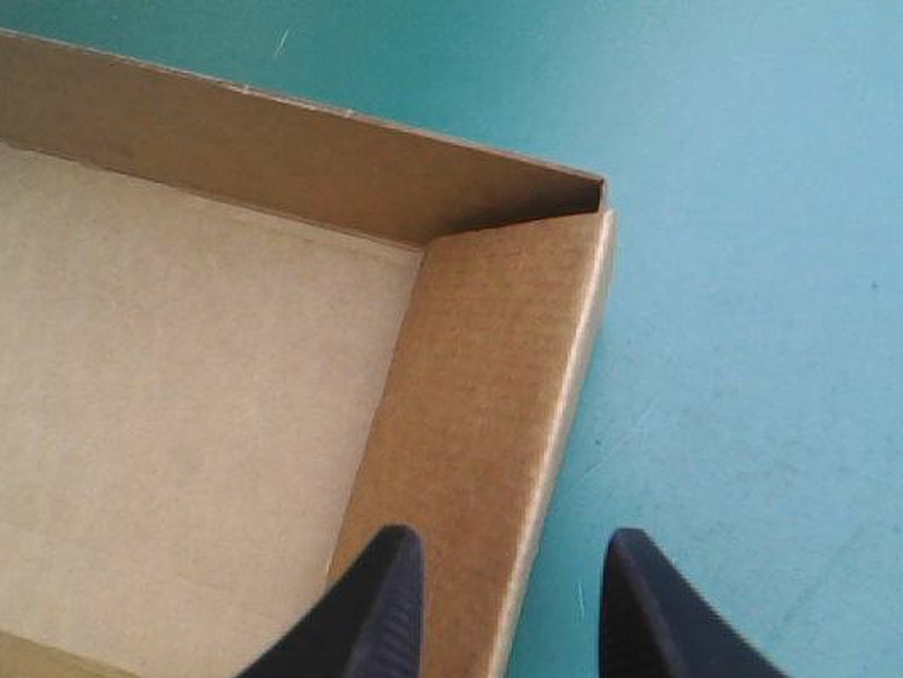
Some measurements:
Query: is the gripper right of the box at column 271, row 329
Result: Yes.
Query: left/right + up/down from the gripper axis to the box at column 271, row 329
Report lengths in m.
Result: 0.088 m to the left, 0.024 m down.
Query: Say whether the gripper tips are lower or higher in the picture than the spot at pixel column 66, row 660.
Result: Higher.
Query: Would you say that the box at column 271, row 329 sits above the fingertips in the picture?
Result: Yes.
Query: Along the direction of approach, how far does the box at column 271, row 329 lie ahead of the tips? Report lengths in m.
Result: 0.194 m.
